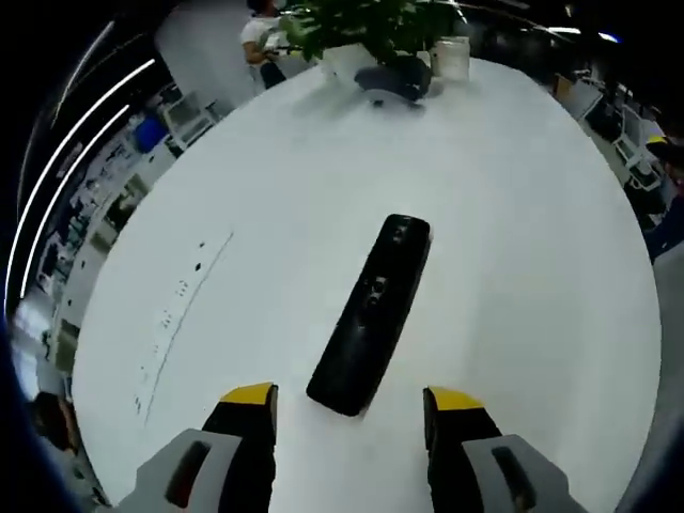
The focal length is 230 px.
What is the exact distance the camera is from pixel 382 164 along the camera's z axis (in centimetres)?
24.0

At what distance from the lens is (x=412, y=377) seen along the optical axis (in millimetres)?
137

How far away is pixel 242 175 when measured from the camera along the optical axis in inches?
11.70

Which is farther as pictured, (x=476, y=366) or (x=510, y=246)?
(x=510, y=246)

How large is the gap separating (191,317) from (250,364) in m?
0.099

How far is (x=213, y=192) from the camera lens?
29.8 centimetres

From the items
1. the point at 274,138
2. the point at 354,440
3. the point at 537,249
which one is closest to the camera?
the point at 354,440

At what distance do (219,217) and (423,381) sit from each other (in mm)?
297

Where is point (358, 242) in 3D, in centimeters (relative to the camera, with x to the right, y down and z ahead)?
(0.4, -2.7, 19.5)

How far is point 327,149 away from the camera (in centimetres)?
27.8

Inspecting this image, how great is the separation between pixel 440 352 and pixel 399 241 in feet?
0.288

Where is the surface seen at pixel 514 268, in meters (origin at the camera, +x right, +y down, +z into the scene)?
(0.135, -0.004, 0.155)

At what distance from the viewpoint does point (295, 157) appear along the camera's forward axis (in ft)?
0.933

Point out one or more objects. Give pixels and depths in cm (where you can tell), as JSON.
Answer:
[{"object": "long black remote control", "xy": [372, 312], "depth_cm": 14.9}, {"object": "potted green plant", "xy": [363, 27]}, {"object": "white round table", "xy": [534, 235], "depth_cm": 16.3}]

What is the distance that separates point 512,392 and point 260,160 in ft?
1.372

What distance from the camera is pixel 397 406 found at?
130 millimetres

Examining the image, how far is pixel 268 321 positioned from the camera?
0.578ft

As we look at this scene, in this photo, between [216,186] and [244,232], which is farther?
[216,186]
